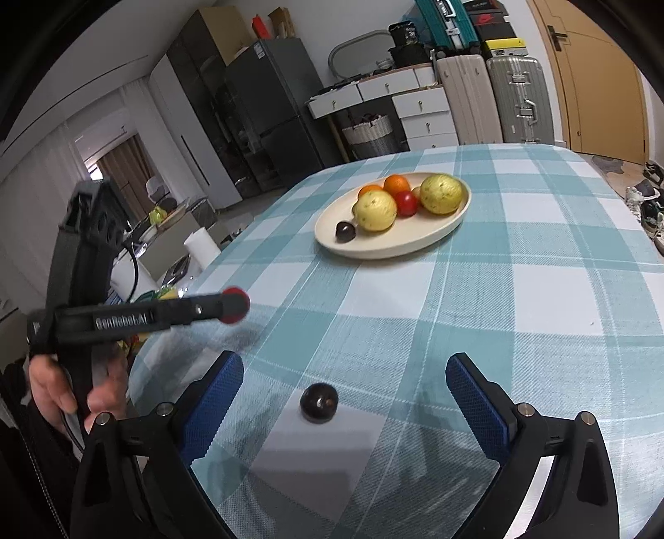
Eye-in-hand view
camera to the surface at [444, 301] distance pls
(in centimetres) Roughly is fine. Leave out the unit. 22
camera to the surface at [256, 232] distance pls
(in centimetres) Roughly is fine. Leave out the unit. 56
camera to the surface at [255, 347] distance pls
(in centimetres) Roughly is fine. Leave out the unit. 27
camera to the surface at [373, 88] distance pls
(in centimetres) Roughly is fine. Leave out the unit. 145
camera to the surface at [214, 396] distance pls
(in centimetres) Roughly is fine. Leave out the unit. 8
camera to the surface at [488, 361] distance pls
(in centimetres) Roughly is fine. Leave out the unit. 16
